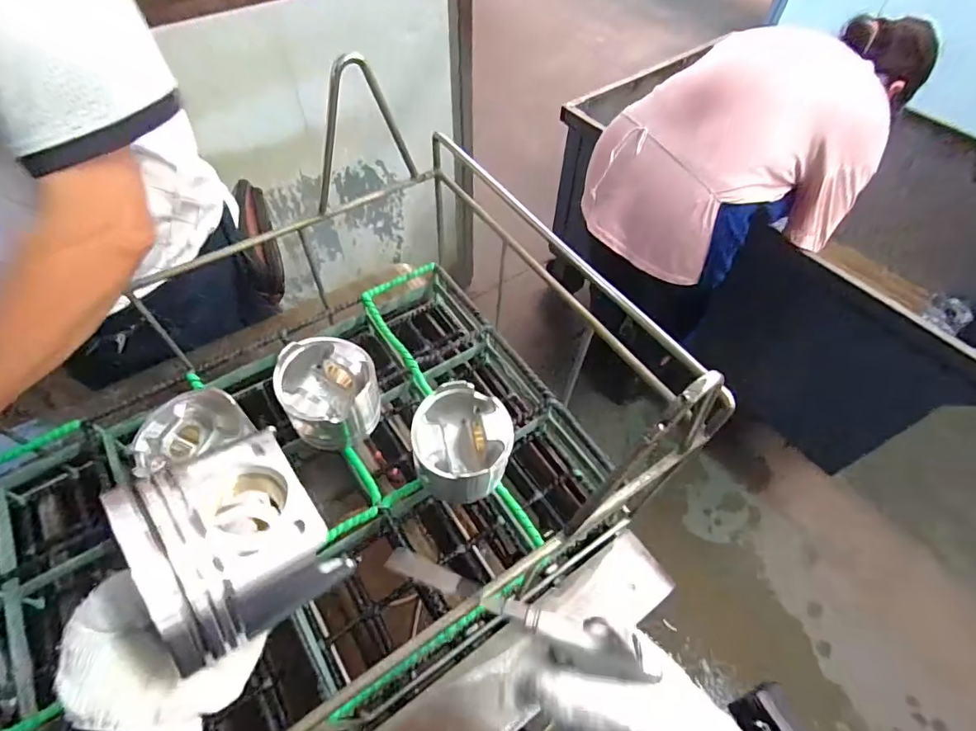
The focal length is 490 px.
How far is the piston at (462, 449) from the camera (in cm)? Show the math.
Opposite edges: (462, 381), (462, 504)
Real span: about 14.4 cm
Apparent span = 504 - 381 = 123 px
Distance = focal length * real span / apparent span = 490 * 14.4 / 123 = 57.4 cm
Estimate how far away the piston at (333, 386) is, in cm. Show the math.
Opposite edges: (326, 337), (326, 450)
Real span: about 13.9 cm
Apparent span = 450 - 337 = 113 px
Distance = focal length * real span / apparent span = 490 * 13.9 / 113 = 60.3 cm
